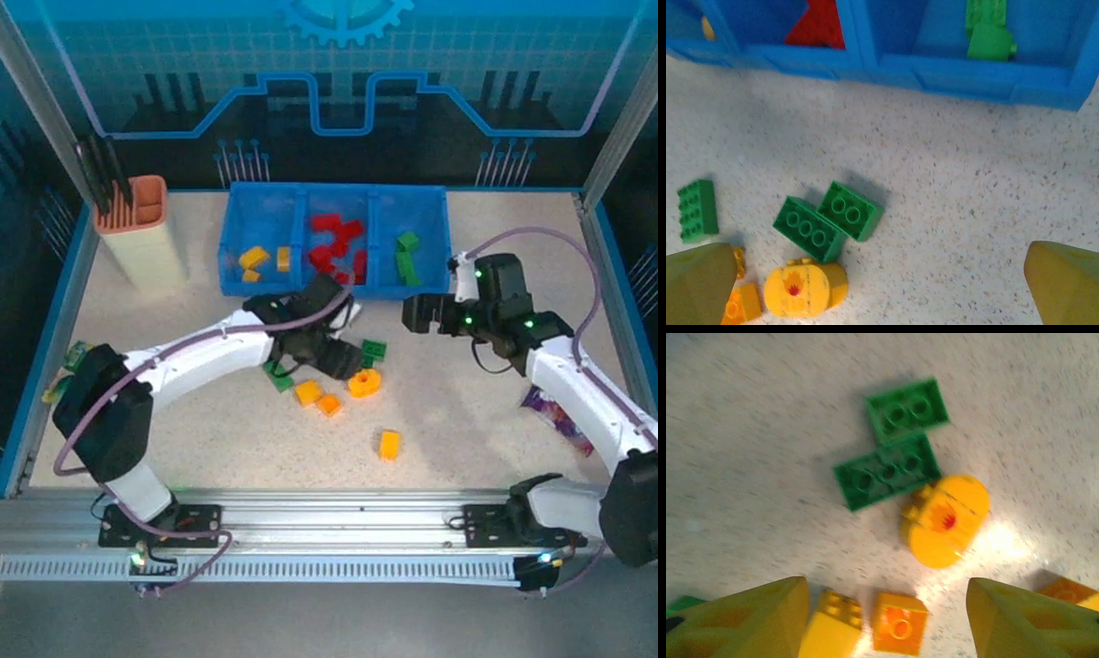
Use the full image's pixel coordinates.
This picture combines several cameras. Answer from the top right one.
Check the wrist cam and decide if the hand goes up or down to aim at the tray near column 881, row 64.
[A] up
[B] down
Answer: [A]
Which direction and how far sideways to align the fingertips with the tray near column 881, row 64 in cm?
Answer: Right: 0.3 cm.
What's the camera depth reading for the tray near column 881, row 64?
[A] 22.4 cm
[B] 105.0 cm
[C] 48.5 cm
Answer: [A]
